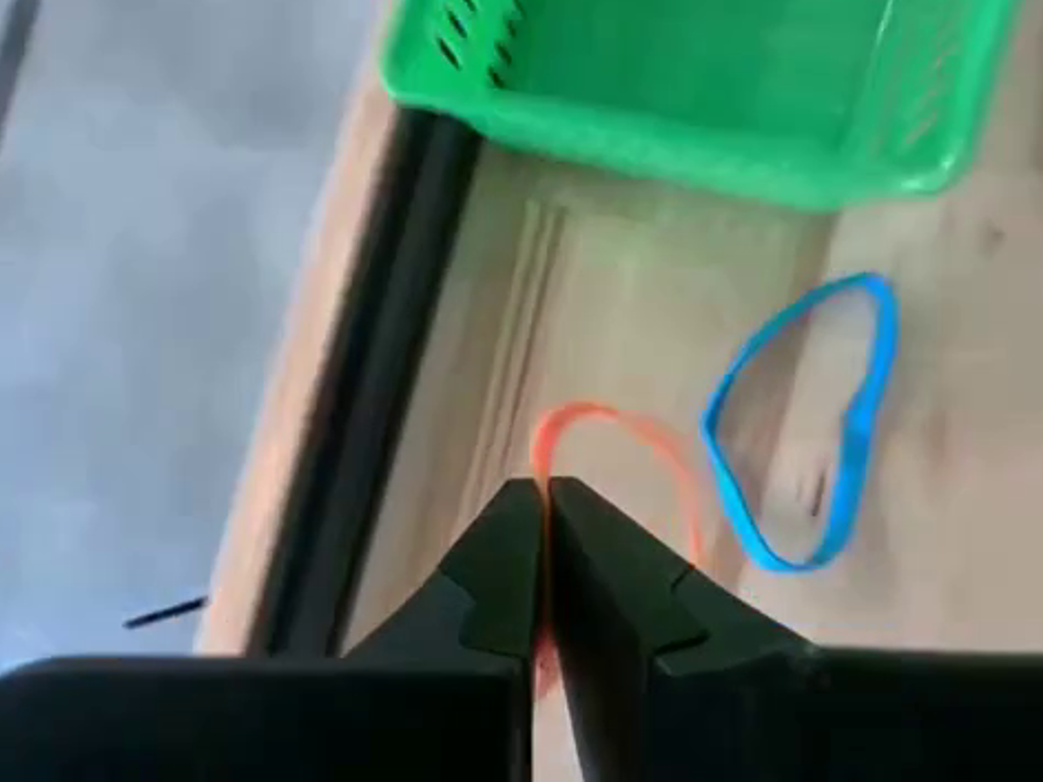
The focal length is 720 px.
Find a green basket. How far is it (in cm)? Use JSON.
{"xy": [698, 85], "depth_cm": 18.7}
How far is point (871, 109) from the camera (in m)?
0.172
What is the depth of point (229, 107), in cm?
122.2
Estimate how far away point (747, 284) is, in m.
0.183
